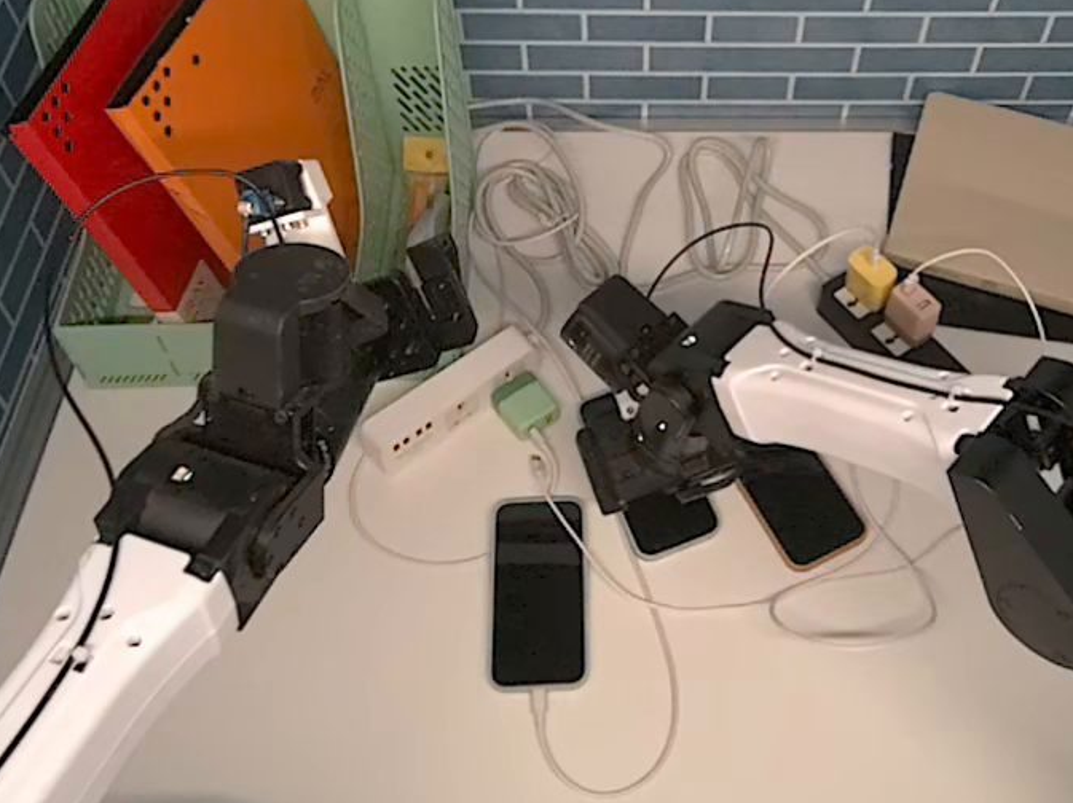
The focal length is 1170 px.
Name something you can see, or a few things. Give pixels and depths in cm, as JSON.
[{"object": "white cable of left phone", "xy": [657, 615], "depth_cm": 90.5}, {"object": "red file folder", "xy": [66, 120], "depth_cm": 84.2}, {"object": "black phone", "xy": [538, 563], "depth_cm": 91.6}]
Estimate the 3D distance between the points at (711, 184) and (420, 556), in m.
0.469
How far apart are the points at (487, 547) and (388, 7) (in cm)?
47.1
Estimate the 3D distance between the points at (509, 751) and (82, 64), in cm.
58.1
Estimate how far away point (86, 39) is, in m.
0.857
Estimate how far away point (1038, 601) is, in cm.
56.2
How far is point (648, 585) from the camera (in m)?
0.918
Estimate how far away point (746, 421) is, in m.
0.700
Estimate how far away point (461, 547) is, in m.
0.943
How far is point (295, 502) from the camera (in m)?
0.556
